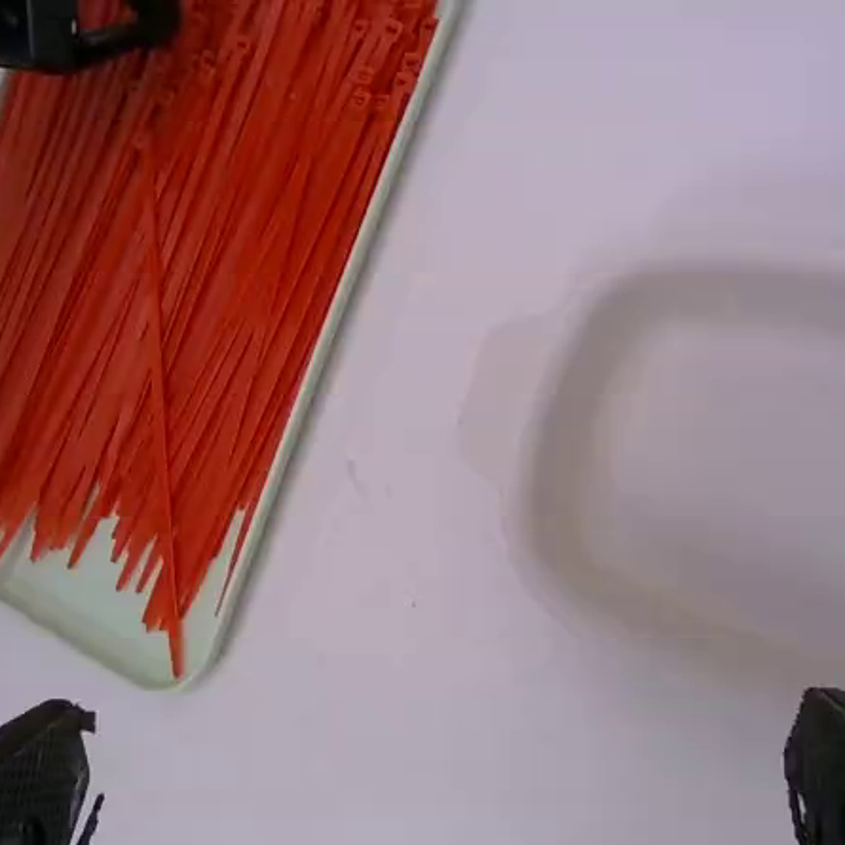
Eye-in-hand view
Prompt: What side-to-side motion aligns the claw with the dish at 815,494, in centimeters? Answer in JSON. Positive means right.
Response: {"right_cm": 13.4}

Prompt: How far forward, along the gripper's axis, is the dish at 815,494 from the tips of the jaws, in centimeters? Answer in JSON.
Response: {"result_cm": 16.4}

